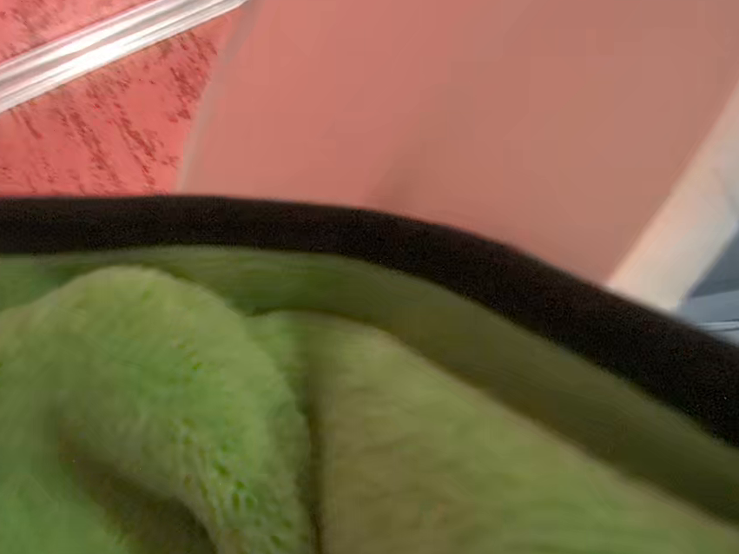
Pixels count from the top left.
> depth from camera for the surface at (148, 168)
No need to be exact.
0.71 m
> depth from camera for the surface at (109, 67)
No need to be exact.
0.71 m
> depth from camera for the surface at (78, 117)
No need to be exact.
0.69 m
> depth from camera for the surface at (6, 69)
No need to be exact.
0.64 m
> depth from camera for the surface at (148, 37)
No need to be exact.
0.73 m
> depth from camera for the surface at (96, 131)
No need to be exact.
0.70 m
